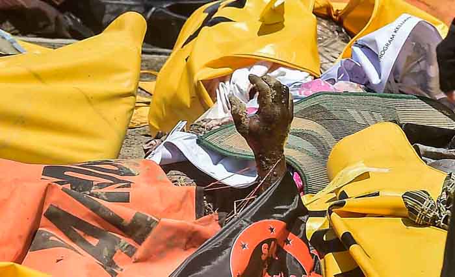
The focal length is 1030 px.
The white cloth near (395, 59) is at a depth of 6 feet.
